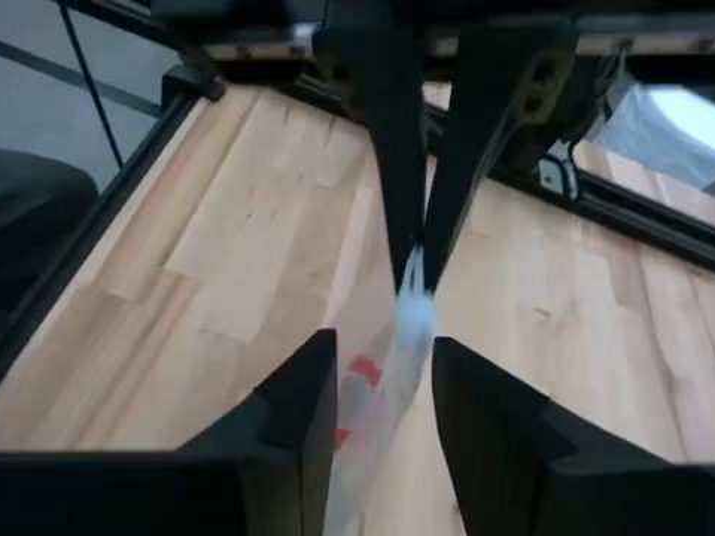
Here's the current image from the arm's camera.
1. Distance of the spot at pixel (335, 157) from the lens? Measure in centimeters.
Around 51.7 cm.
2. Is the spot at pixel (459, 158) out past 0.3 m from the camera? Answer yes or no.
no
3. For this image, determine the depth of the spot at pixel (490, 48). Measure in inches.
It's about 4.9 in away.
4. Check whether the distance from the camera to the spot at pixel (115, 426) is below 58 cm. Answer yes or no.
yes
